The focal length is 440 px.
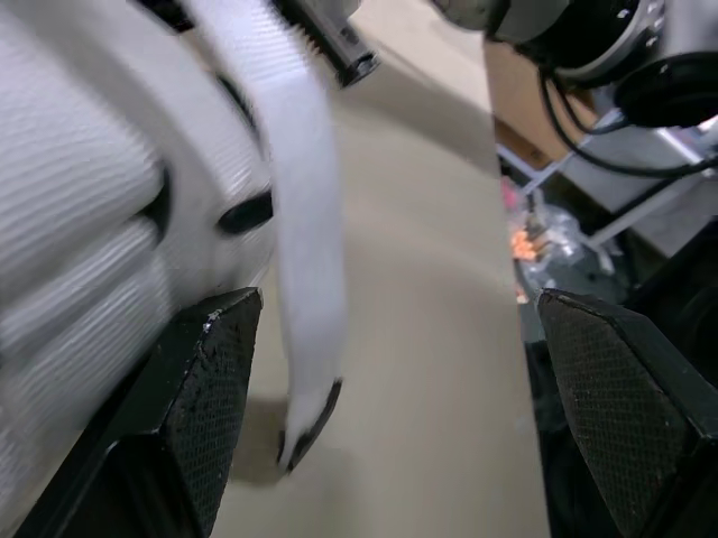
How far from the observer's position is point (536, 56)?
25.0 centimetres

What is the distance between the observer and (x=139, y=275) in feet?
0.22

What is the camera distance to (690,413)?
5.7 cm

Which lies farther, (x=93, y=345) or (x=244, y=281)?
(x=244, y=281)

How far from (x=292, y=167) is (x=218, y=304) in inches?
1.15

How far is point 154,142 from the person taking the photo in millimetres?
66

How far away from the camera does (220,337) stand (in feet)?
0.24

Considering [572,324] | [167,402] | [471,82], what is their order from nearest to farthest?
[167,402] → [572,324] → [471,82]

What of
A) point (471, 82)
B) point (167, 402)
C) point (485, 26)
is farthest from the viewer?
point (471, 82)

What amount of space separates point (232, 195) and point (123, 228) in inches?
0.72

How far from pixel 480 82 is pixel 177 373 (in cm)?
34.7

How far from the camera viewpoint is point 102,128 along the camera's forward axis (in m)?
0.06

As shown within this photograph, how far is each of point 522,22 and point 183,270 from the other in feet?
0.76

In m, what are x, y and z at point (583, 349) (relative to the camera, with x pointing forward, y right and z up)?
(0.081, 0.042, -0.015)

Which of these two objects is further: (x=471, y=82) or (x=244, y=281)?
(x=471, y=82)

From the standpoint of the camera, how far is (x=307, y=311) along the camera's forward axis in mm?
78

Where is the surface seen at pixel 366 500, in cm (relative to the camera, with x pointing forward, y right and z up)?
(11.7, 0.2, -6.1)

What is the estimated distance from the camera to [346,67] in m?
0.13

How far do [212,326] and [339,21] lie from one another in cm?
10.2

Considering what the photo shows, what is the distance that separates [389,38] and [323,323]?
266mm

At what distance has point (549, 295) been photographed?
9.6 cm

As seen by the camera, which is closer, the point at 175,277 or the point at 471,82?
the point at 175,277

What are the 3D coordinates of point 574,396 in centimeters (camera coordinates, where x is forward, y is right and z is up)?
(8.3, 4.1, -2.4)
